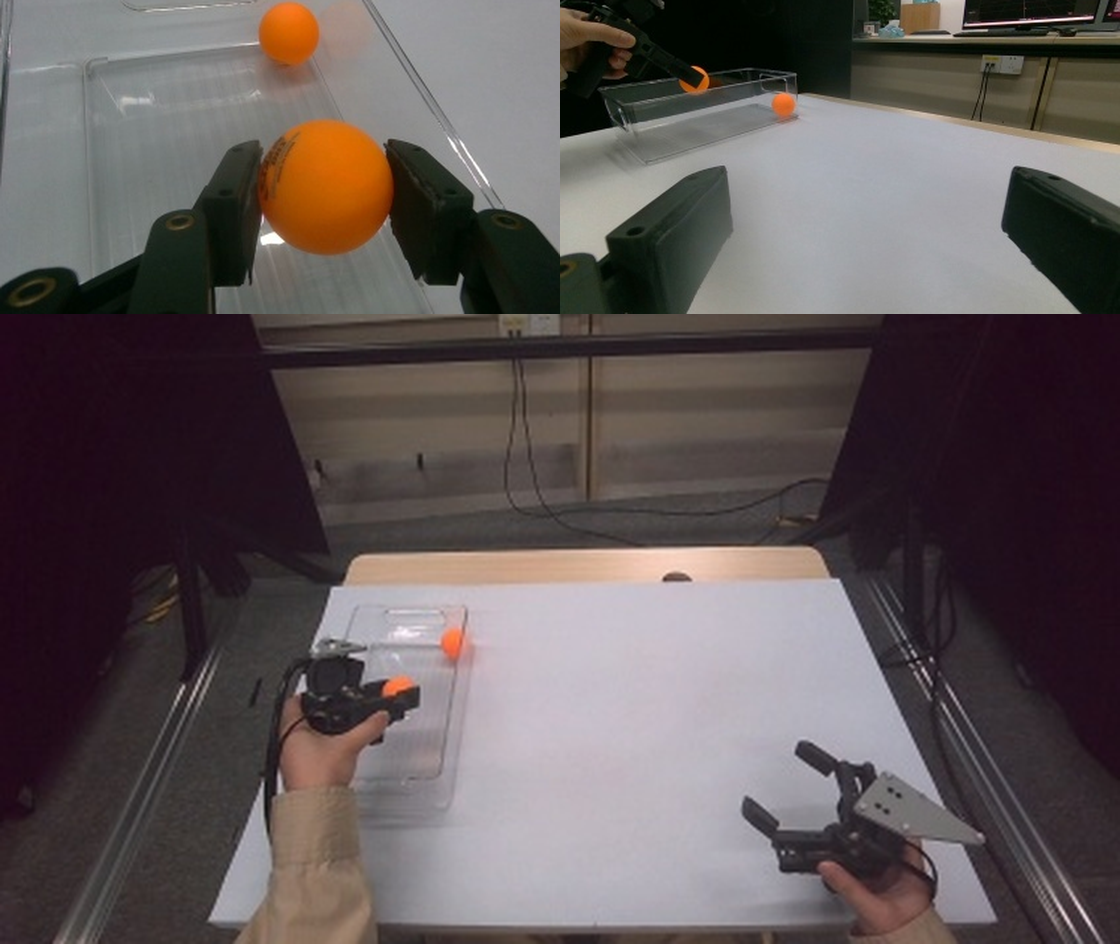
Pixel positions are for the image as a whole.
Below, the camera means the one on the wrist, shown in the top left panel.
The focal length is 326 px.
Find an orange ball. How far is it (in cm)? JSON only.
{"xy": [323, 187], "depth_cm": 7.1}
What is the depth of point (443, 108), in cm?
24.0
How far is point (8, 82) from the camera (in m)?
0.20
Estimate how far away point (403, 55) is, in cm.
26.1
